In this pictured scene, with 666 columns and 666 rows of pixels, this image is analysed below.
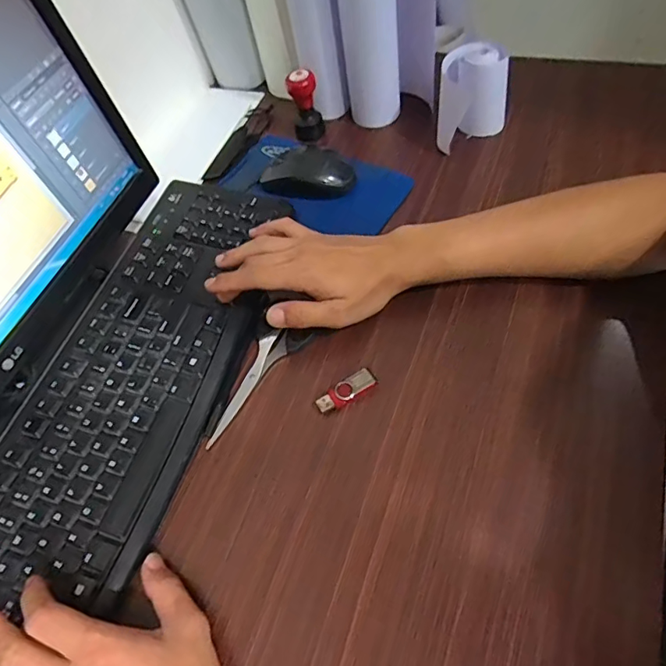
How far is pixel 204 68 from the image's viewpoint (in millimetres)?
711

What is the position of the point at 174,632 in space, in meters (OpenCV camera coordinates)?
(-0.100, 0.189, 0.318)

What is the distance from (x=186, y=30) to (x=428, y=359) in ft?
1.82

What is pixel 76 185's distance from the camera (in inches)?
16.55

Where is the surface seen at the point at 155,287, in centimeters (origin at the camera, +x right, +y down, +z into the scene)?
(-17.2, -4.4, 48.8)

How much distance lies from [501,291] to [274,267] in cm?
20.5

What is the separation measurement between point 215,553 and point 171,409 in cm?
12.3

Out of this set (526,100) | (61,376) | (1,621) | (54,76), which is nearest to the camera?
(1,621)

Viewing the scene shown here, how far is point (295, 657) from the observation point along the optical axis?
0.33 metres

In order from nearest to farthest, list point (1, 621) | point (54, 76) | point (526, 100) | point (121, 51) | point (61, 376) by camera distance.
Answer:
point (1, 621), point (54, 76), point (61, 376), point (526, 100), point (121, 51)

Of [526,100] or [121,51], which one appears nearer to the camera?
[526,100]

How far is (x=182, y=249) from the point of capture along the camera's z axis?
1.677 ft

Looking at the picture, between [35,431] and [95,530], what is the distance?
0.340ft

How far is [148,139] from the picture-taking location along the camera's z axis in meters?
0.82

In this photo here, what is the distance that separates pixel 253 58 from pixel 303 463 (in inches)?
21.91

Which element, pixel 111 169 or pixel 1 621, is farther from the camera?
pixel 111 169

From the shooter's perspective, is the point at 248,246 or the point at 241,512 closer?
the point at 241,512

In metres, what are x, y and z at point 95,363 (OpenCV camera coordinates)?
(-0.212, 0.027, 0.448)

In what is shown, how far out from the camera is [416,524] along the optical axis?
1.213 ft

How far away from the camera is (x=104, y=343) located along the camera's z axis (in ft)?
1.50

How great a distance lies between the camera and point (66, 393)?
43.5 centimetres

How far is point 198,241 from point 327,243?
15.0 cm

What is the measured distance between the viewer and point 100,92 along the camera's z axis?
0.42 m
